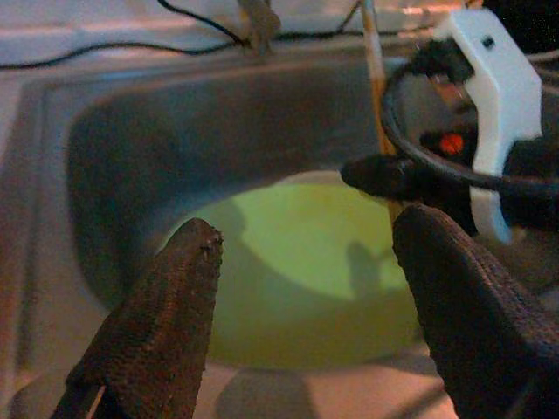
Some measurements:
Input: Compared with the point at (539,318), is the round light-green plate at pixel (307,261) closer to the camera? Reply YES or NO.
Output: NO.
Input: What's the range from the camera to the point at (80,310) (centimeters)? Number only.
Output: 13
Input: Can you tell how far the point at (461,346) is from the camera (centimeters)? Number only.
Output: 7
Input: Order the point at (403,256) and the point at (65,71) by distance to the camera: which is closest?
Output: point at (403,256)
